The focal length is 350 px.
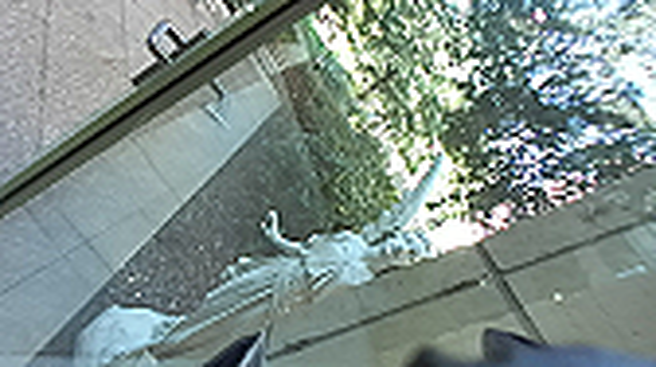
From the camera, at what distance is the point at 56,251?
0.962 m

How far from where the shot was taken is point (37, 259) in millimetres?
967

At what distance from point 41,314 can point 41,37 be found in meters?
1.157

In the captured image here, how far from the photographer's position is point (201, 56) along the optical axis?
0.629 meters

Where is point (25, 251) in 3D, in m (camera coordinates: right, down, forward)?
(-0.830, 0.189, 0.970)

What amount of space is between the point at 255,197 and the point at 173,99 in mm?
250

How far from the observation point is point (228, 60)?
0.619 meters

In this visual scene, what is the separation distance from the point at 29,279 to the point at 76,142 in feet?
1.440

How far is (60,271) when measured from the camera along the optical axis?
0.958 meters

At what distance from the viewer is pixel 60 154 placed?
0.868m

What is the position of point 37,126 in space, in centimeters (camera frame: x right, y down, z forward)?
(-100.8, -19.7, 122.6)

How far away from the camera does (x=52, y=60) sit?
4.720 feet

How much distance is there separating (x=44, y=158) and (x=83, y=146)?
12.2 cm

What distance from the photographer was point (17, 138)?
3.801ft

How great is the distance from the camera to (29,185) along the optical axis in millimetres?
934

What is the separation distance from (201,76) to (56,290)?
77.0 centimetres

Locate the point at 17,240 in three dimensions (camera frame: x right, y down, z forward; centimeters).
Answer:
(-85.2, 15.7, 97.0)
